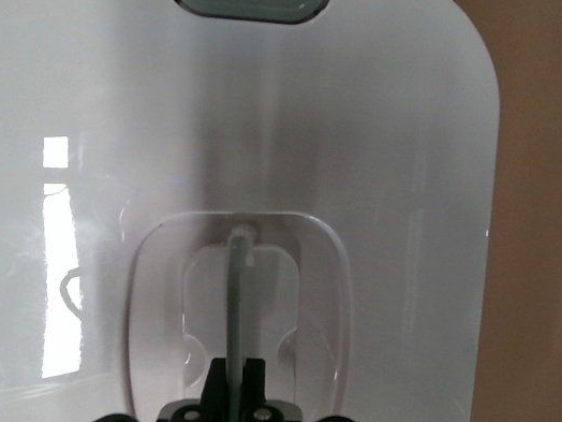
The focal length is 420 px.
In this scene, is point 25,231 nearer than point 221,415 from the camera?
No

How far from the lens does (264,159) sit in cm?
17.0

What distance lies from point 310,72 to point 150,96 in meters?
0.064

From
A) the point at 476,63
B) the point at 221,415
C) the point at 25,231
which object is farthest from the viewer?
the point at 476,63

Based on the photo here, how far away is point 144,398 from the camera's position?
0.171 metres

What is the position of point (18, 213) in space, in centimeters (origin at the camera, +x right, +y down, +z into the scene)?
(-9.9, 0.1, 15.2)

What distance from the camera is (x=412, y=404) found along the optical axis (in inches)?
7.81

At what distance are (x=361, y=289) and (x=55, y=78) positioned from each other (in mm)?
150

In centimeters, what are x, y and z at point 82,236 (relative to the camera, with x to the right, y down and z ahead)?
(-7.7, 1.0, 15.8)

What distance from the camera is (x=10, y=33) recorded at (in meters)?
0.146

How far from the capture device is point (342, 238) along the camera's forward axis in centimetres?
18.1

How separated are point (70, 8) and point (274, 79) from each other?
0.259 feet

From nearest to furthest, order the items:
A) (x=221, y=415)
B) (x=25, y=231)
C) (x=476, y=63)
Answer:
(x=221, y=415) < (x=25, y=231) < (x=476, y=63)

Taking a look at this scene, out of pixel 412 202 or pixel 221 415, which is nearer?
pixel 221 415

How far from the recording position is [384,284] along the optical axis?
188mm

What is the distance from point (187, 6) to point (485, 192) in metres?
0.150

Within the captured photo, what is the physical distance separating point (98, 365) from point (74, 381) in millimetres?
12

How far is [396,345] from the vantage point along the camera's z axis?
0.193m

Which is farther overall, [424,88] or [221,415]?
[424,88]

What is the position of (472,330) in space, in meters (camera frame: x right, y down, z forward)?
(0.092, 0.057, 0.200)

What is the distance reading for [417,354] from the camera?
0.196 metres

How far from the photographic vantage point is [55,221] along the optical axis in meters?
0.155

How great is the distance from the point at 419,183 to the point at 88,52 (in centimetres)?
14.4
